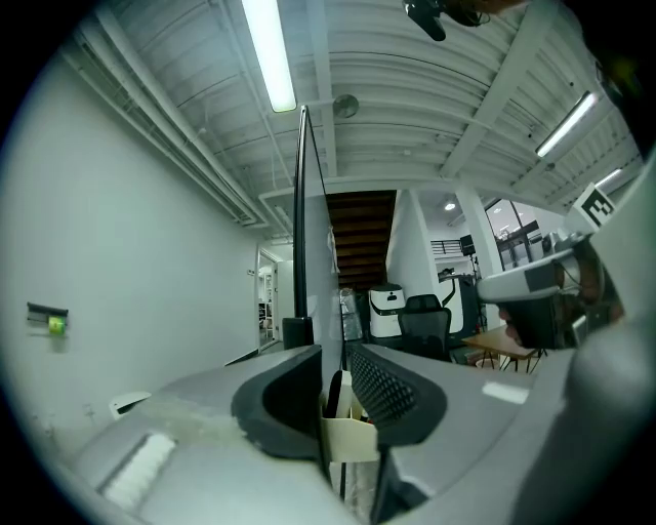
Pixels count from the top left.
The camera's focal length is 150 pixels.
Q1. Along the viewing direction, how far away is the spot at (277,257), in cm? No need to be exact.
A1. 362 centimetres

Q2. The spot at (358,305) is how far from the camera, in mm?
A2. 2500 millimetres

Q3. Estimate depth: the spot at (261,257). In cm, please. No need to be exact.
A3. 334 centimetres

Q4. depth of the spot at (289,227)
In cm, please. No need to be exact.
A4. 275 centimetres

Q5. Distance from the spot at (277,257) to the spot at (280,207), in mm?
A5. 1695 millimetres

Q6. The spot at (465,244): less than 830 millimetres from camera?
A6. no

